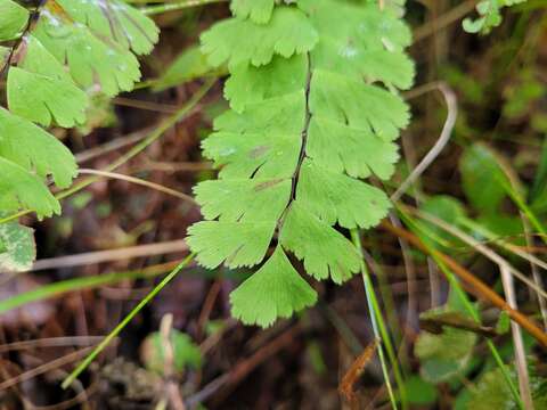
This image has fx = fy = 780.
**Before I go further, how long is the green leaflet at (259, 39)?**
1.8 centimetres.

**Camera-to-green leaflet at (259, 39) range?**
12.4 centimetres.

